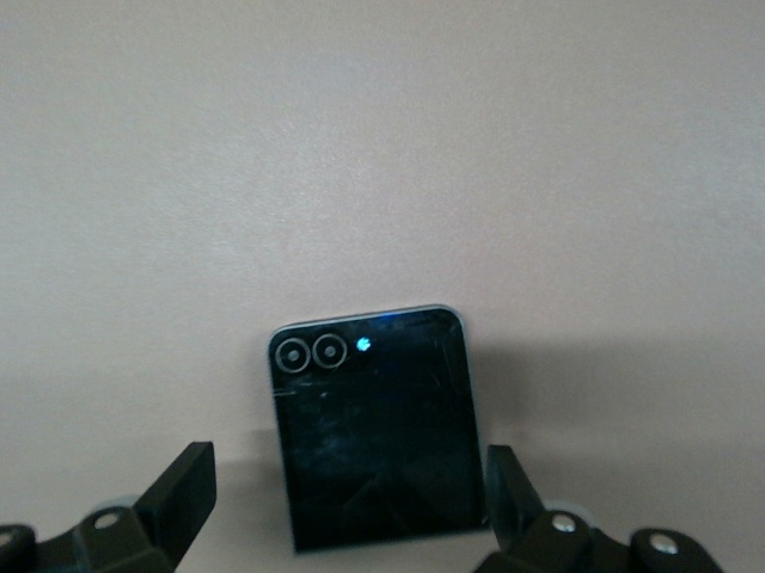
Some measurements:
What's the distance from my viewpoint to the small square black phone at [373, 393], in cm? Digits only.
17.1
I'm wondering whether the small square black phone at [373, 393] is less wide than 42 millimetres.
no
